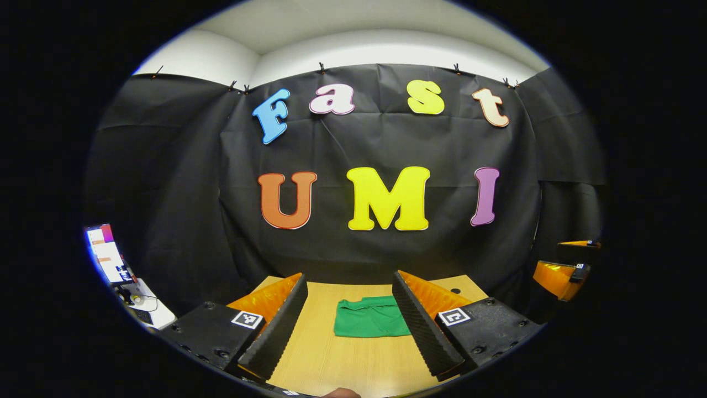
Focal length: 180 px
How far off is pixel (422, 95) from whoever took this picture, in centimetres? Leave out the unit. 61.9
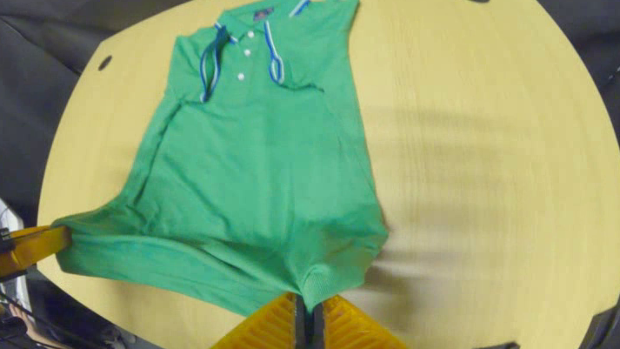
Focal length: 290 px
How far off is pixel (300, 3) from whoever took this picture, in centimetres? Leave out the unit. 38.8
